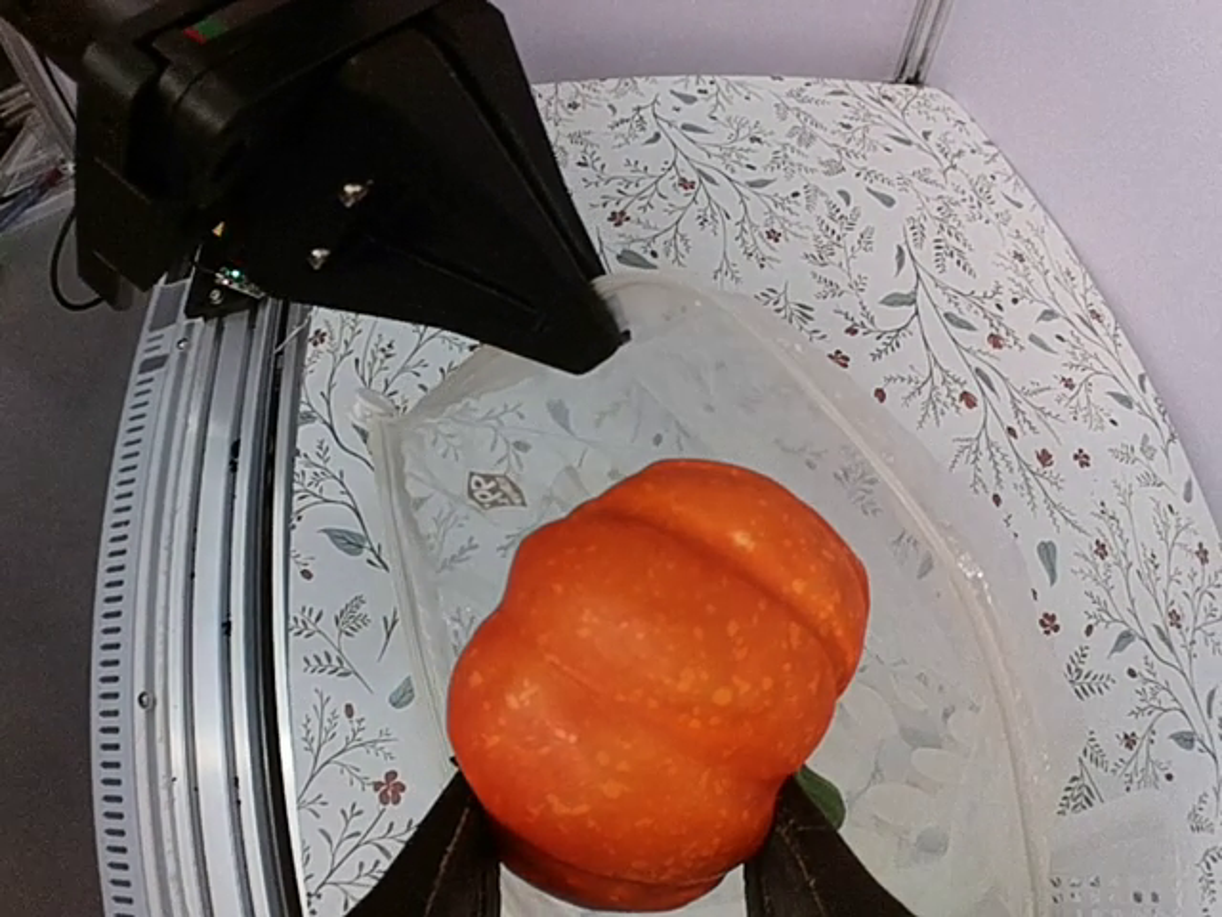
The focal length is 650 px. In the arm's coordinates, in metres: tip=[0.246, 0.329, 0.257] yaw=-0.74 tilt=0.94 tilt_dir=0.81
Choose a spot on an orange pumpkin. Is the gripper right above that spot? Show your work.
Orange pumpkin: at (659, 667)
Where the gripper would land: (622, 786)
Error right in the image ≈ 0.003 m
Error up in the image ≈ 0.014 m
Image right, in the arm's axes = (cos(yaw), sin(yaw)) = (cos(-0.74), sin(-0.74)) = (0.738, -0.674)
Image up, in the arm's axes = (-sin(yaw), cos(yaw)) = (0.674, 0.738)
Move = error right × image right + error up × image up = 0.003 × (0.738, -0.674) + 0.014 × (0.674, 0.738) = (0.012, 0.008) m
New position = tip + move = (0.246, 0.329) + (0.012, 0.008) = (0.258, 0.337) m
Length of the move = √(0.012² + 0.008²) = 0.014 m
Lined up (within 0.02 m)? 0.014 < 0.02, so yes
